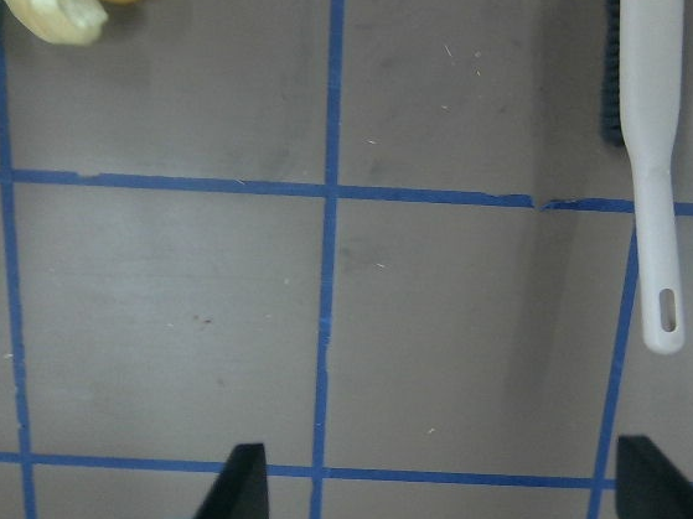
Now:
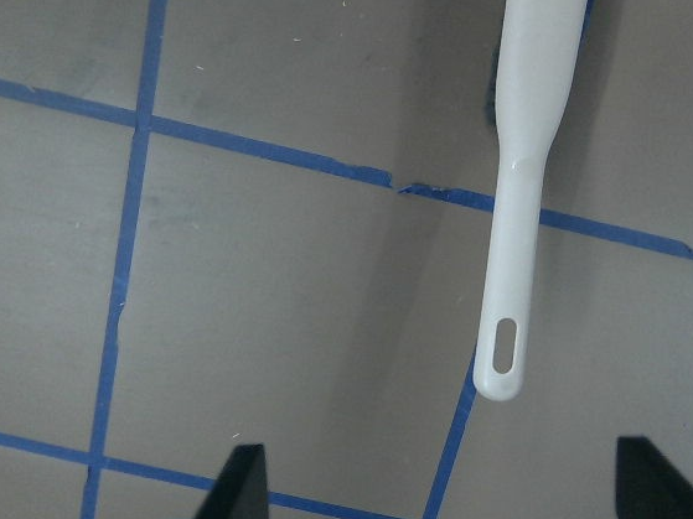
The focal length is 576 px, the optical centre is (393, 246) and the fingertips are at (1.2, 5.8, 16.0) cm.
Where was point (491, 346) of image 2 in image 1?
[657, 312]
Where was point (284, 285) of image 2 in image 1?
[456, 301]
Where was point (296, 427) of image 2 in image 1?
[479, 415]
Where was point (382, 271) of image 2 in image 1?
[534, 275]
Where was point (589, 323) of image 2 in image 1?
out of view
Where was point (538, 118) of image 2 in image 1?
[660, 132]
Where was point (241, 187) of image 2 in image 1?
[413, 229]
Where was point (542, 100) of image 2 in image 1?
[662, 119]
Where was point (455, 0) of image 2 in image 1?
[566, 53]
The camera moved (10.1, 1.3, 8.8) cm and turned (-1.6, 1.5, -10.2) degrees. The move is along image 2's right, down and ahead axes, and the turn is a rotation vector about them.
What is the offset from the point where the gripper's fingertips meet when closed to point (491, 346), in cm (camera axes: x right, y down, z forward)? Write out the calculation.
Match in image 1: (657, 312)
Lens distortion: small
Corrected for the turn = (657, 312) rotated by (1.6, -1.5, 10.2) degrees = (624, 339)
Parallax in x = 624 - 491 = 133 px
Pixels from centre = 624 - 393 = 231 px
Depth = (focal length × move right - pixels from centre × move ahead) / parallax = (576 × 10.1 - 231 × 8.8) / 133 = (5817.6 - 2032.8) / 133 = 3784.8 / 133 = 28.5 cm
Right of the camera = (x - centre x) × depth / focal length = (491 - 393) × 28.5 / 576 = 4.8 cm
Down from the camera = (y - centre y) × depth / focal length = (346 - 246) × 28.5 / 576 = 4.9 cm
Offset = (right, down, depth) - fingertips = (4.8, 4.9, 28.5) - (1.2, 5.8, 16.0) = (3.6, -0.9, 12.5) cm
Between the fingers? no
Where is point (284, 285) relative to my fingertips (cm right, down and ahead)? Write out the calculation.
Match in image 1: (456, 301)
Lens distortion: small
Corrected for the turn = (456, 301) rotated by (1.6, -1.5, 10.2) degrees = (431, 294)
Parallax in x = 431 - 284 = 147 px
Pixels from centre = 431 - 393 = 38 px
Depth = (focal length × move right - pixels from centre × move ahead) / parallax = (576 × 10.1 - 38 × 8.8) / 147 = (5817.6 - 334.4) / 147 = 5483.2 / 147 = 37.3 cm
Right of the camera = (x - centre x) × depth / focal length = (284 - 393) × 37.3 / 576 = -7.1 cm
Down from the camera = (y - centre y) × depth / focal length = (285 - 246) × 37.3 / 576 = 2.5 cm
Offset = (right, down, depth) - fingertips = (-7.1, 2.5, 37.3) - (1.2, 5.8, 16.0) = (-8.3, -3.3, 21.3) cm
Between the fingers? no
